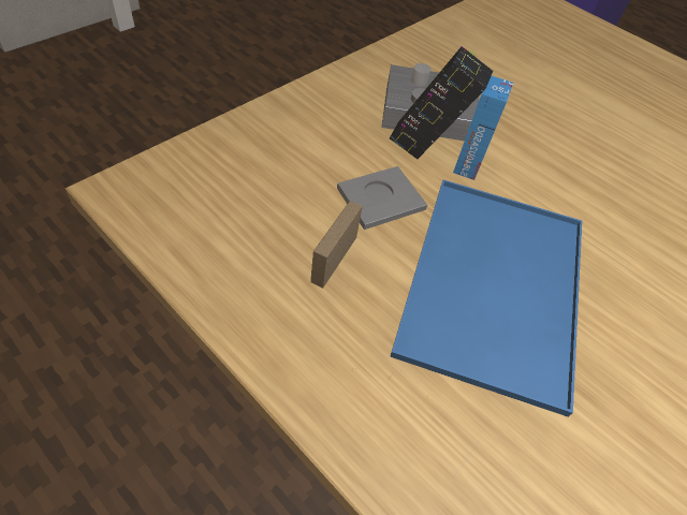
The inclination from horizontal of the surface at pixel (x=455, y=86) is 90 degrees.
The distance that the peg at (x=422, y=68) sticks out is 0.022 meters.
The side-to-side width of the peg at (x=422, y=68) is 0.025 meters.
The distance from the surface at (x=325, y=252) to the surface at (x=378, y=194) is 0.163 meters.
